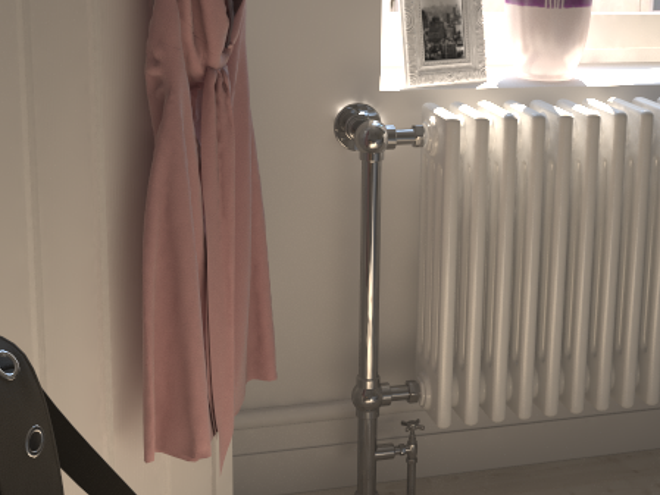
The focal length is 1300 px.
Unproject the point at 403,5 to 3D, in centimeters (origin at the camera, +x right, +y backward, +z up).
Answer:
(12, -212, 40)

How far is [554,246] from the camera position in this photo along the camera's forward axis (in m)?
2.09

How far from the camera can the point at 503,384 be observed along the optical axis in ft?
7.00

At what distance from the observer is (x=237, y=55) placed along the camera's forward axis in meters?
1.73

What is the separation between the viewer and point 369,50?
82.5 inches

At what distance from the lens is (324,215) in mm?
2155

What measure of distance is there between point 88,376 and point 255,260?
335 mm

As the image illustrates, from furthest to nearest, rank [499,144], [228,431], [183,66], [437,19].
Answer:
[437,19]
[499,144]
[228,431]
[183,66]

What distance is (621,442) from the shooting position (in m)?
2.39

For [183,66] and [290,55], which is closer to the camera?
[183,66]

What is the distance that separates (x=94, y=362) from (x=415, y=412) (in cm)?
80

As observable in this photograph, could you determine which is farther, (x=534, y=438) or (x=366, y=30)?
(x=534, y=438)

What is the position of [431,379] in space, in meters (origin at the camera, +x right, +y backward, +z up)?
(0.17, -2.15, -0.22)

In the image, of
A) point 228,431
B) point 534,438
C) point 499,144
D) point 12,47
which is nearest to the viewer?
point 12,47

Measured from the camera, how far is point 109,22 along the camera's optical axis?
5.10 ft

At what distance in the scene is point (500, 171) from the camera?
2.04 meters

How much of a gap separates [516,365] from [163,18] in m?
0.92

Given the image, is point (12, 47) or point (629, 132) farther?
point (629, 132)

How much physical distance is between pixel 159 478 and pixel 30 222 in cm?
45

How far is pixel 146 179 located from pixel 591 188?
0.77 meters

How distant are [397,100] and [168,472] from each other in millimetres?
715

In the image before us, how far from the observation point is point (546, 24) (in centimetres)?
219

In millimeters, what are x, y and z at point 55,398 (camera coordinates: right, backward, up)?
(-321, -1583, -177)
